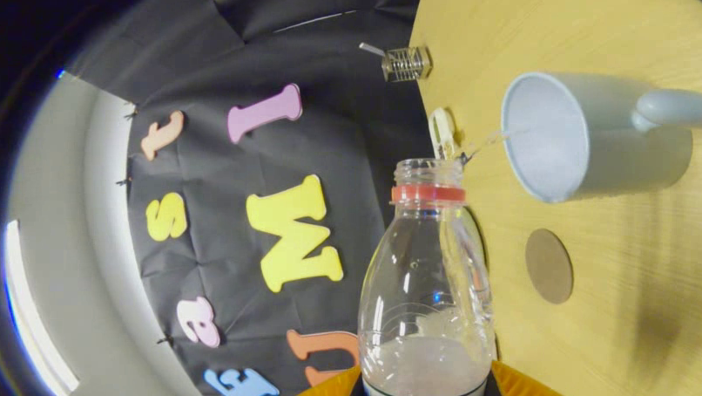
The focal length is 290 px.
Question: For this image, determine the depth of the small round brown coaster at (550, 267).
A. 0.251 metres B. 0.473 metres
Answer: A

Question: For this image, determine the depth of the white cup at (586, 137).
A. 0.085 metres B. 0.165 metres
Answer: A

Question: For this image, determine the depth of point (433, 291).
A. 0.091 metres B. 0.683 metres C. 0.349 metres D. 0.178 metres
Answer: A

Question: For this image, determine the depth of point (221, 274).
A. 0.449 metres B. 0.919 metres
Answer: B

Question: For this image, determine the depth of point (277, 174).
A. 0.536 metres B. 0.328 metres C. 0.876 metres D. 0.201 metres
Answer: C

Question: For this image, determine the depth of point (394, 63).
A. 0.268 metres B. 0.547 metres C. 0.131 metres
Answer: B

